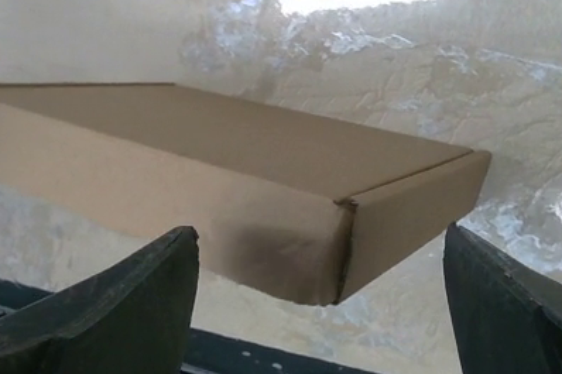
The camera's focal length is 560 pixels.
(1) how far ahead of the gripper tips is the box at pixel (304,203) along its axis
Solution: 1.0 centimetres.
(2) How far do I need to slide sideways to line up with the box at pixel (304,203)?
Solution: 0.4 centimetres left.
